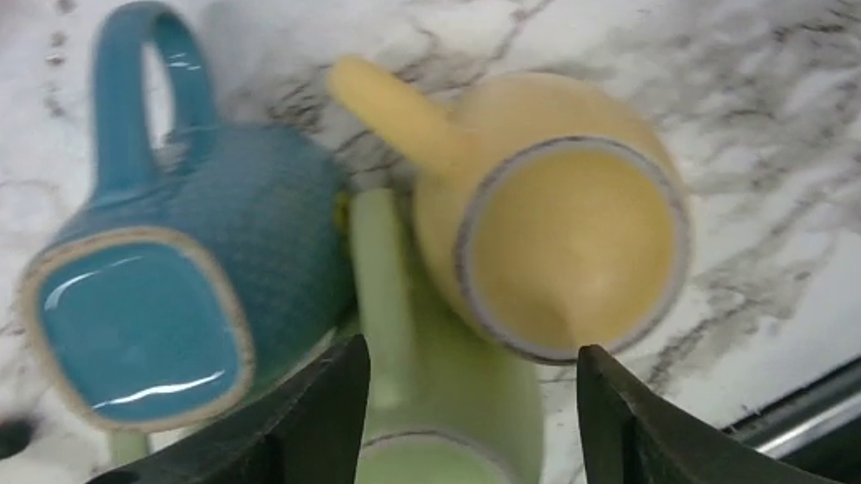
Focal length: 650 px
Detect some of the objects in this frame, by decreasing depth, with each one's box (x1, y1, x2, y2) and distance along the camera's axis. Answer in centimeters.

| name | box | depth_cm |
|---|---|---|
| yellow mug | [329, 57, 690, 364] | 14.9 |
| blue mug | [18, 2, 354, 431] | 14.7 |

